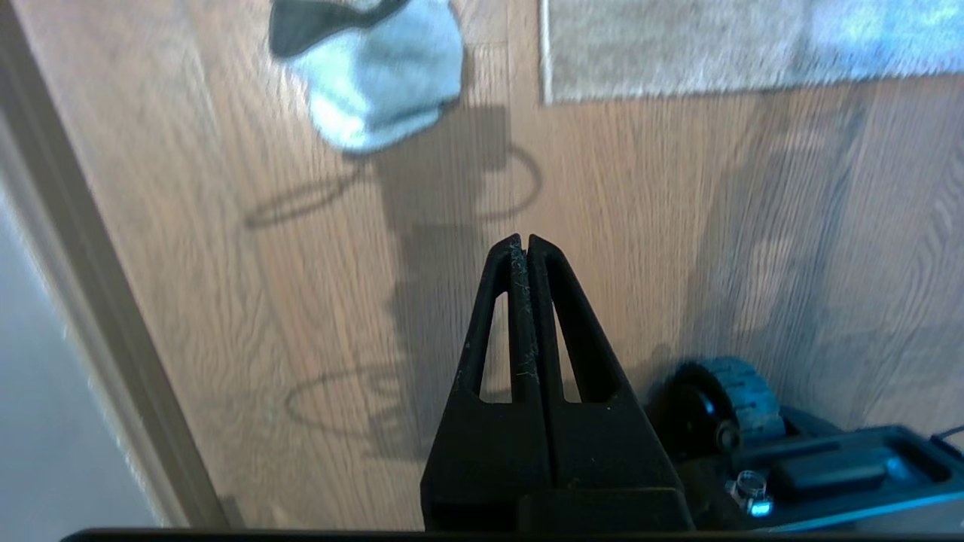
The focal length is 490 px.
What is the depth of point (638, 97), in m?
0.464
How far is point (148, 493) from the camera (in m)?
0.473
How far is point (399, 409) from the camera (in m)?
0.572
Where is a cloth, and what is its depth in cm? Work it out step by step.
Position in the image: (376, 83)
Edge pixels: (297, 76), (461, 76)
Size in pixels = 461 − 297 = 164 px
True size ≈ 12.6 cm
Distance = focal length × true size / size in pixels = 490 × 12.6 / 164 = 37.6 cm
